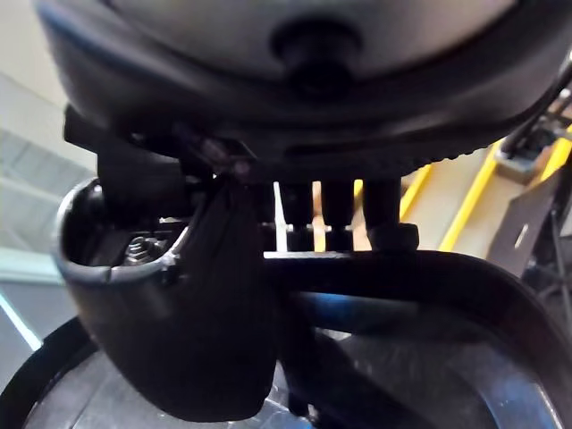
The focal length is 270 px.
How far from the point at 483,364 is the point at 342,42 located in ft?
0.319

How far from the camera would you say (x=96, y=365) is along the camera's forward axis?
164 mm

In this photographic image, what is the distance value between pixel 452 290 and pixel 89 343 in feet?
0.668

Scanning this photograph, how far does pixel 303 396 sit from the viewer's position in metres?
0.093

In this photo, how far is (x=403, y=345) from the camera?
0.293ft

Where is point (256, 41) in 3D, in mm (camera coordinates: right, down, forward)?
(-6, -29, 44)

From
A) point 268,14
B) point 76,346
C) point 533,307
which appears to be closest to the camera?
point 268,14

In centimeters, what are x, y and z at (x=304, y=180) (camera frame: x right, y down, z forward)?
(0.3, -1.0, 7.0)

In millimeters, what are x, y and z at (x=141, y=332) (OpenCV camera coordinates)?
(-31, 24, 55)

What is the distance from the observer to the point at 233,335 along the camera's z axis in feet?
0.222

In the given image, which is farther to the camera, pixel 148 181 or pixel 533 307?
pixel 533 307

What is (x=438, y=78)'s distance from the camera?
1.88 inches

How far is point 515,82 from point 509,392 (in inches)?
3.38

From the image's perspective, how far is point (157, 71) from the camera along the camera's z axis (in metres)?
0.046

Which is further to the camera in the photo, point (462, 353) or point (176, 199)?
point (462, 353)

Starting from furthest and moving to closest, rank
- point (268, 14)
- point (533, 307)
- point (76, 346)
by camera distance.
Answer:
point (76, 346)
point (533, 307)
point (268, 14)

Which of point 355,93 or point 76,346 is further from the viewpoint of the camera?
point 76,346

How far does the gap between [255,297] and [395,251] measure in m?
0.054

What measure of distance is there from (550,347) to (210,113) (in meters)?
0.115

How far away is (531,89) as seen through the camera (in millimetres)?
53

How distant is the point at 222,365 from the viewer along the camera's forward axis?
6.9cm

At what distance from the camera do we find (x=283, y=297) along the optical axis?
98 millimetres

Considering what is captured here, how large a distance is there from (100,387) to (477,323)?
7.96 inches
